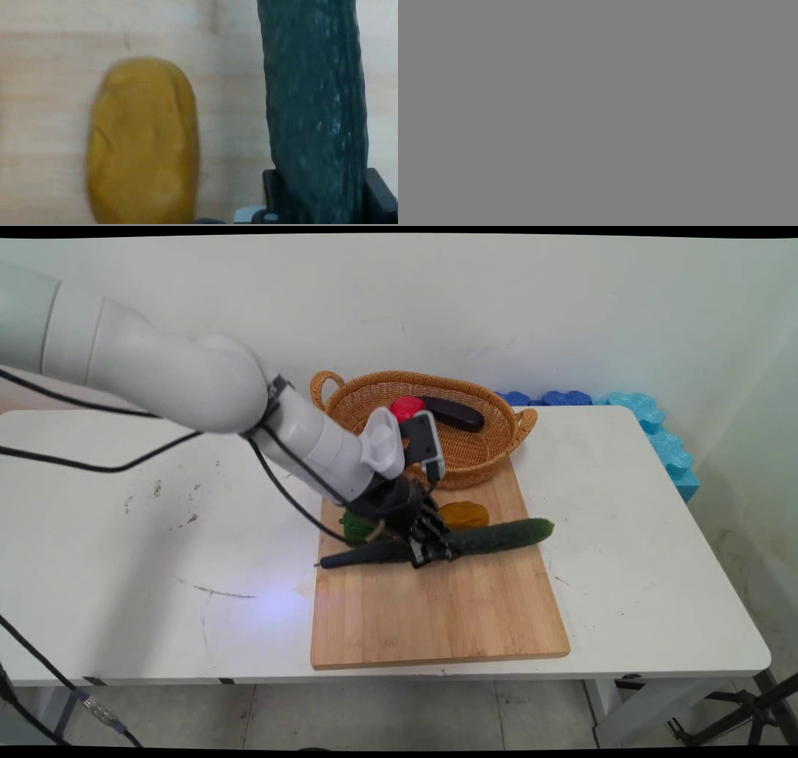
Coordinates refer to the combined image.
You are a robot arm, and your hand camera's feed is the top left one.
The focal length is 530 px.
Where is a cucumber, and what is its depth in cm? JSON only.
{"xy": [310, 104], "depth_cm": 16.8}
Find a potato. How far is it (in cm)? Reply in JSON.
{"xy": [141, 152], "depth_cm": 23.2}
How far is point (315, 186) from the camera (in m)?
0.167
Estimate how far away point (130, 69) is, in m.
0.246
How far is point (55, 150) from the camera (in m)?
0.286
